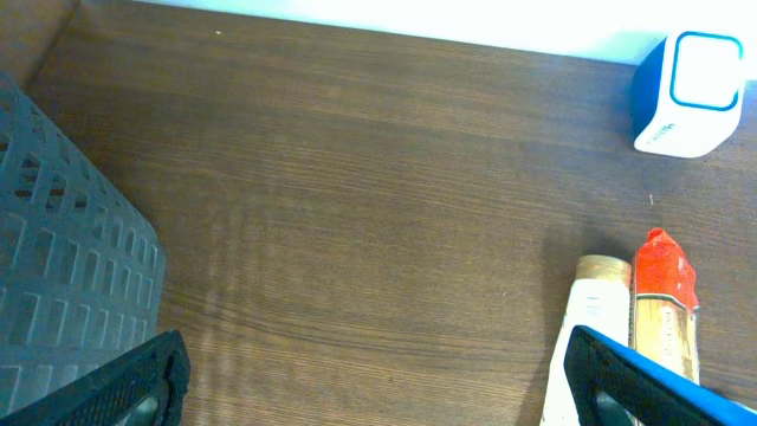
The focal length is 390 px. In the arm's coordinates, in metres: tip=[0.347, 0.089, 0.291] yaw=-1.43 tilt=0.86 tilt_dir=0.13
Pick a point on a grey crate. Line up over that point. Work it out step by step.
Grey crate: pixel (83, 258)
Where the gripper would land: (372, 369)
Error right in the picture ≈ -0.204 m
Error up in the picture ≈ 0.066 m
Picture right, in the arm's axes = (cos(yaw), sin(yaw)) = (cos(-1.43), sin(-1.43)) = (0.140, -0.990)
Picture up, in the arm's axes = (-sin(yaw), cos(yaw)) = (0.990, 0.140)
Move = error right × picture right + error up × picture up = -0.204 × (0.140, -0.990) + 0.066 × (0.990, 0.140) = (0.037, 0.211) m
Goal = tip + move = (0.347, 0.089) + (0.037, 0.211) = (0.384, 0.300) m
Length of the move = √(0.037² + 0.211²) = 0.214 m
Lined up already (within 0.02 m)? 0.214 ≥ 0.02, so no
